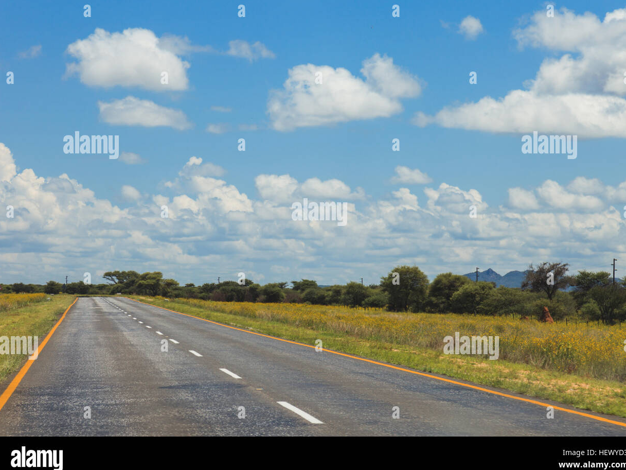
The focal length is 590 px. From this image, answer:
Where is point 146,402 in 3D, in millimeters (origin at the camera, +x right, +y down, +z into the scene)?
(-2682, 2700, 9461)

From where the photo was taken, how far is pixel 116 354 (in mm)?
17150

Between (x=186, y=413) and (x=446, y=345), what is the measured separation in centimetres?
1376

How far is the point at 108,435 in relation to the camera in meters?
7.19

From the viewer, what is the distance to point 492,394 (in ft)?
36.4

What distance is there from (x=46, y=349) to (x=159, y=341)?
403 centimetres

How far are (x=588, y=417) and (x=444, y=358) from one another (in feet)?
28.6

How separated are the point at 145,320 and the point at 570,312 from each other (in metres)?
37.1

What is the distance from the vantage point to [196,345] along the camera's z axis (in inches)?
796

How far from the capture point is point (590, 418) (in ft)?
29.5

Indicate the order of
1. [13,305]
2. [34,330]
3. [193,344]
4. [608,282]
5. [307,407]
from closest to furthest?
[307,407], [193,344], [34,330], [13,305], [608,282]

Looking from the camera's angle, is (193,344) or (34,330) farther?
(34,330)

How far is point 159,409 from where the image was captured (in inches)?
351

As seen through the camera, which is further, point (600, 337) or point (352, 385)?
point (600, 337)

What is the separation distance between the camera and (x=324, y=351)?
749 inches

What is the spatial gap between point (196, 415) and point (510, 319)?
35.3m

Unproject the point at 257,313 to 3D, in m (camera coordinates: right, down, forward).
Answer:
(-3.82, 5.43, 40.75)

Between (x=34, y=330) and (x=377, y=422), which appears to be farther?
(x=34, y=330)

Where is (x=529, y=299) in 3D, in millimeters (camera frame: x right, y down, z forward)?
(21297, 6397, 57567)

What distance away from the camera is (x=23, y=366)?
14.4 metres

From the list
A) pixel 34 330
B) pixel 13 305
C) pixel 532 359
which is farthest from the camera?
pixel 13 305

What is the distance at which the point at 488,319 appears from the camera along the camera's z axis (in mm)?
38798

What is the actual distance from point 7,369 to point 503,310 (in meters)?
51.5
